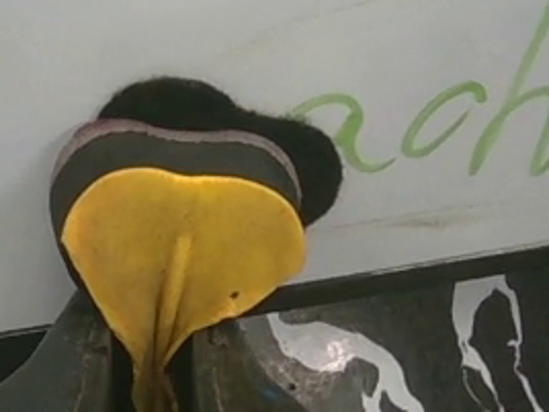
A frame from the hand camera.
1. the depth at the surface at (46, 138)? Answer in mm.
about 126 mm
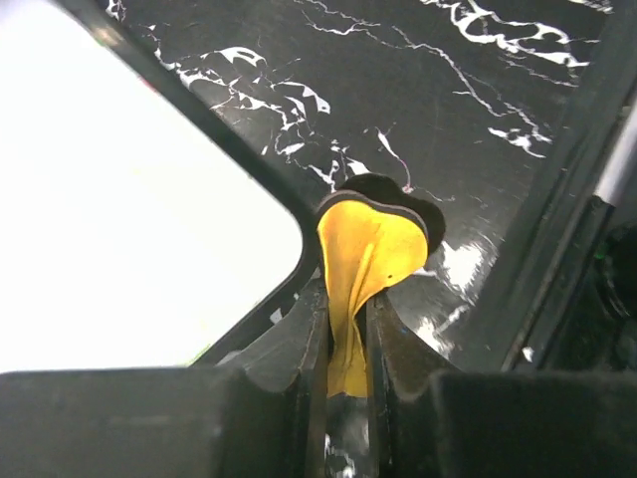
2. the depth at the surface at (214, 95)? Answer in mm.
about 265 mm
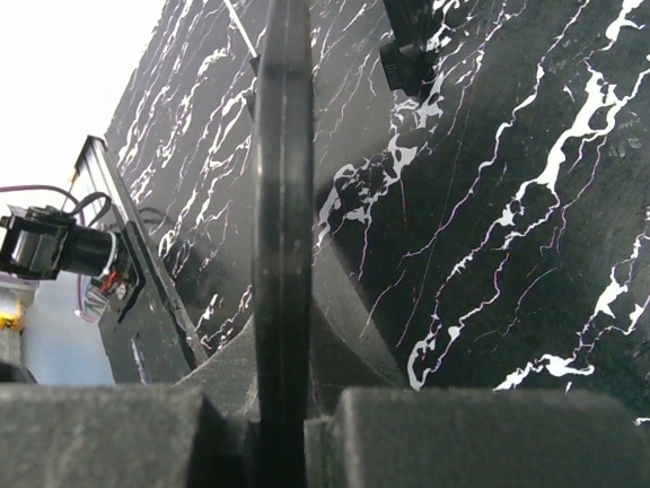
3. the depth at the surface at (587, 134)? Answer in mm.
about 253 mm
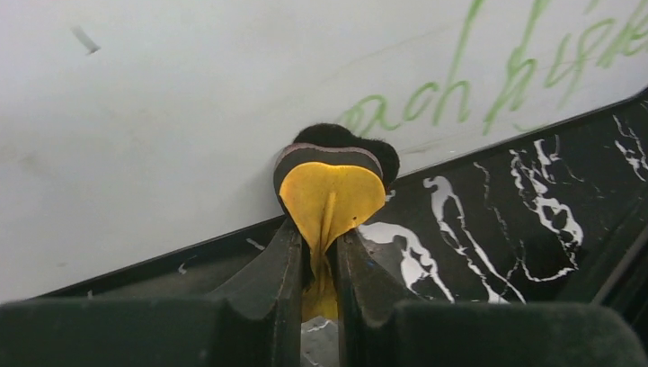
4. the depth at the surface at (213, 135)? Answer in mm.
about 119 mm
